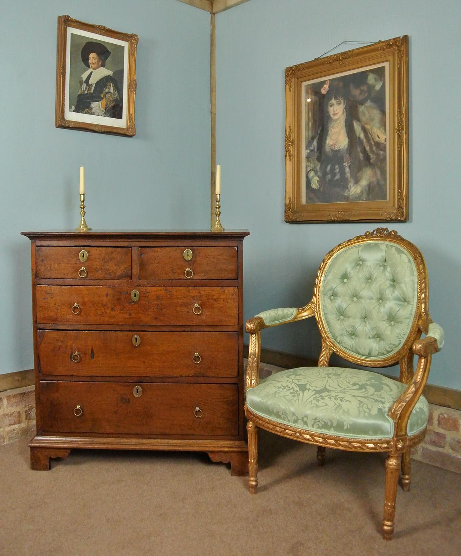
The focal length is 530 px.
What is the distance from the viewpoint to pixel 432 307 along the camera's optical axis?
124 inches

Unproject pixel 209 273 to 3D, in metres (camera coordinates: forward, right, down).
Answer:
(2.99, -0.12, -0.02)

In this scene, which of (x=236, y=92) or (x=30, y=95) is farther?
(x=236, y=92)

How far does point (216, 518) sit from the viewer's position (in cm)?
256

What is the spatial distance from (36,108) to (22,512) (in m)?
2.49

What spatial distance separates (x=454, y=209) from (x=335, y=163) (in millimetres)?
893

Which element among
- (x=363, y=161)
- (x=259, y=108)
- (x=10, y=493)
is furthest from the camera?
(x=259, y=108)

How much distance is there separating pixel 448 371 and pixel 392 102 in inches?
65.2

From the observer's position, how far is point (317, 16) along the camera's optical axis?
12.1 feet

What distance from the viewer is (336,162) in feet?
11.8

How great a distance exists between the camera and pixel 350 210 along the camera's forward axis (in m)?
3.54

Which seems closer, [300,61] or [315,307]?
[315,307]

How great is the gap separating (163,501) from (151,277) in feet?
3.89

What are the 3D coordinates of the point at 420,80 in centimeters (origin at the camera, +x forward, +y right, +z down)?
(317, 113, -117)

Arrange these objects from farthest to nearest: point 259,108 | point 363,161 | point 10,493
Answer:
1. point 259,108
2. point 363,161
3. point 10,493

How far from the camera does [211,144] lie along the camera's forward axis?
14.8 ft

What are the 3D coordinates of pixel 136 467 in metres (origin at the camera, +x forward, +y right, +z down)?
(3.09, -0.55, 1.10)

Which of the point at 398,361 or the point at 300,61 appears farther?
the point at 300,61

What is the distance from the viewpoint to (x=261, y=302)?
13.9ft

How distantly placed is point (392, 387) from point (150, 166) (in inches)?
99.5

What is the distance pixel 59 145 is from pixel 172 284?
144cm

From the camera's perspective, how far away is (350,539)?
2385mm

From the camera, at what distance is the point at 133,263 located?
300 cm
